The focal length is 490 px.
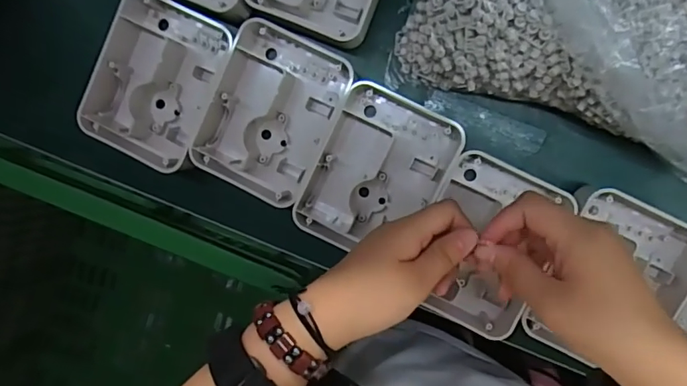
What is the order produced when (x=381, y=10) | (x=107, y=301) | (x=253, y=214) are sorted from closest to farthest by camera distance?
(x=381, y=10) → (x=253, y=214) → (x=107, y=301)

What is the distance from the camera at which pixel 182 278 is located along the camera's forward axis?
807 mm

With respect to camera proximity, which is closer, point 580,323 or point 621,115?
point 580,323

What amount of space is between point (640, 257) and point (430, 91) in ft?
0.714

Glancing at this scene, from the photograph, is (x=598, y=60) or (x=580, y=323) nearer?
(x=580, y=323)

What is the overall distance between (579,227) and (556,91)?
0.463ft

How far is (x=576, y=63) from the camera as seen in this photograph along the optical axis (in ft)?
1.069

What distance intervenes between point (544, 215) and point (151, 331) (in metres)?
0.749

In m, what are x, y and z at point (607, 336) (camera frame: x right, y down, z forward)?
(0.132, 0.072, 0.246)

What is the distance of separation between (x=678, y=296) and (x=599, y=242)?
179mm

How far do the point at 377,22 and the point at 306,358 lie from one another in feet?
0.913

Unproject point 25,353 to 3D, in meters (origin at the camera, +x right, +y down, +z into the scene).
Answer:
(-0.489, 0.248, 0.757)

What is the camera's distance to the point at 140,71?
44.3 centimetres

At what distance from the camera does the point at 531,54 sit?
33.6cm

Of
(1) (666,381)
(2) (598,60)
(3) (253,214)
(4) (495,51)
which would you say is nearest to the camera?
(1) (666,381)

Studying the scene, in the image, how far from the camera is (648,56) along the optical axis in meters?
0.313

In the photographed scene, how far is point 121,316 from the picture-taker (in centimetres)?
83.1

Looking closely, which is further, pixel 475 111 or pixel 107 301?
pixel 107 301

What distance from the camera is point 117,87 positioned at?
1.409ft

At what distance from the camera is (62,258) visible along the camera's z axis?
78.2 centimetres

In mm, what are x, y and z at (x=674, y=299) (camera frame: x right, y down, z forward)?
(250, 81, 372)

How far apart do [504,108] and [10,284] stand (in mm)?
683

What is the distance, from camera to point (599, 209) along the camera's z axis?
40.0 cm
